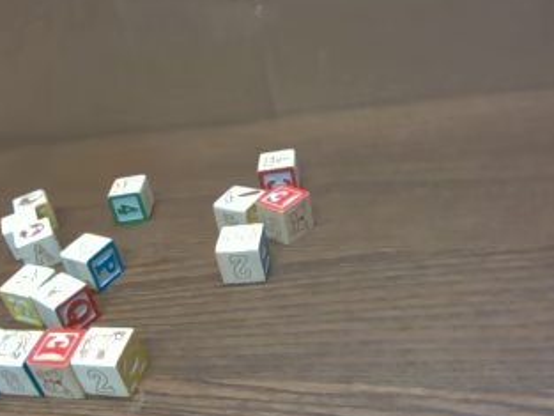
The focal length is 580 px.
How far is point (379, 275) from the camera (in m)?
0.373
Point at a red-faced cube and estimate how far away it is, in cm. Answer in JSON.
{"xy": [284, 202], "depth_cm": 41.4}
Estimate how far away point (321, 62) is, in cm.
57.1
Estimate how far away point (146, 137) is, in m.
0.656
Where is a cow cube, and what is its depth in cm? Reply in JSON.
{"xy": [110, 358], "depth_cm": 32.3}
